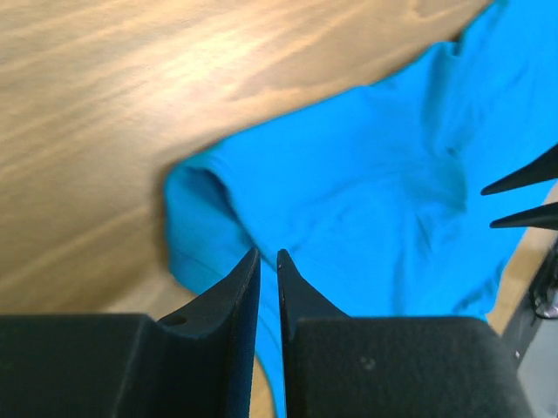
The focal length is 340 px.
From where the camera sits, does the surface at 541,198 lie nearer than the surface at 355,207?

No.

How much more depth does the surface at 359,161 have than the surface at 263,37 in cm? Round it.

~6 centimeters.

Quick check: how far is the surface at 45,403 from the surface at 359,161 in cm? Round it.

~24 centimeters.

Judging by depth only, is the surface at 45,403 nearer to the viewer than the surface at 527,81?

Yes.

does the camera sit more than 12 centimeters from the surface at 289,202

Yes.

